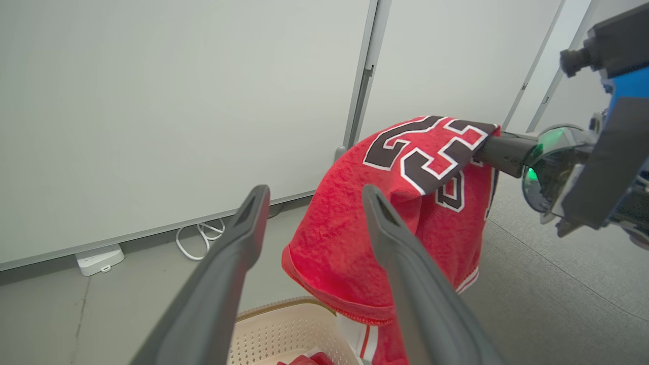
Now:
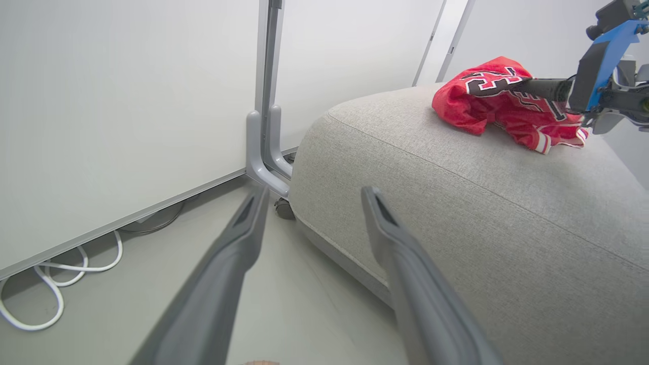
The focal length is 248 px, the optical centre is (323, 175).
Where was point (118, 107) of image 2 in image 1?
[263, 138]
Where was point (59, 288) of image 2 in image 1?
[208, 240]
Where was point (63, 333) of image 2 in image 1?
hidden
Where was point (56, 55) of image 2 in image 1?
[241, 109]
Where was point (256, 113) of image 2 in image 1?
[343, 148]
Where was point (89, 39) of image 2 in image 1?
[258, 101]
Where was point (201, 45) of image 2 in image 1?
[315, 103]
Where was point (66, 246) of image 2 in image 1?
[214, 216]
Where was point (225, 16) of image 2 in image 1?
[332, 85]
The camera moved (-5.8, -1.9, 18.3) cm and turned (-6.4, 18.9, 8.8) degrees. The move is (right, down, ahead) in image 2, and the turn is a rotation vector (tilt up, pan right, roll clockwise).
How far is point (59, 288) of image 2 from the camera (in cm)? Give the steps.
In image 1: (208, 240)
Lens distortion: too large to triangulate
Depth by eye ≈ 41.9 cm
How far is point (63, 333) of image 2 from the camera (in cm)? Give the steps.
In image 1: hidden, so can't triangulate
Depth by eye ≈ 36.5 cm
